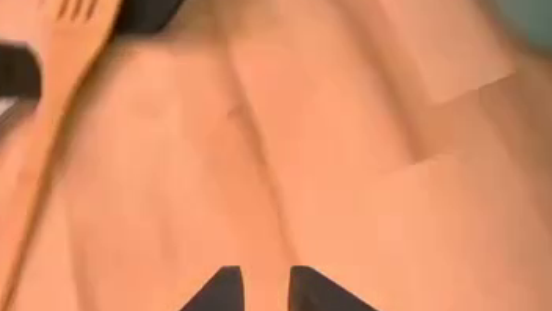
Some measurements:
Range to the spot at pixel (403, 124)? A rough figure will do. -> 279 millimeters
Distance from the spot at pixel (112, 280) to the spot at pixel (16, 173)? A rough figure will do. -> 122 millimeters
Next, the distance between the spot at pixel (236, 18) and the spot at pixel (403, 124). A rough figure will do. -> 135 millimeters
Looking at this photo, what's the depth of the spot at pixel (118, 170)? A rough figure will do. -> 323 millimeters
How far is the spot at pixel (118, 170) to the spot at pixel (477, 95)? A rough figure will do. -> 214 millimeters
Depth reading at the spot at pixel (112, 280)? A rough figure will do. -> 293 millimeters
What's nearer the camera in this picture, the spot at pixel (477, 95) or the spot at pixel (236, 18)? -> the spot at pixel (477, 95)
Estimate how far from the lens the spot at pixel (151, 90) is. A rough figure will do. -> 341 millimeters
